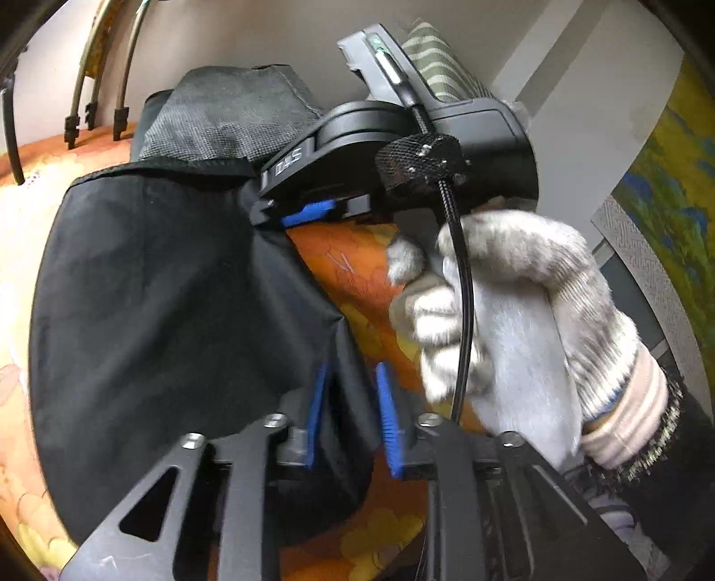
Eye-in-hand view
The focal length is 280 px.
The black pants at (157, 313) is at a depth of 0.128 m.
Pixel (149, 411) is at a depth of 0.099 m.
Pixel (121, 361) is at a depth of 0.103 m.
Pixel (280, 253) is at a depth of 0.172 m.
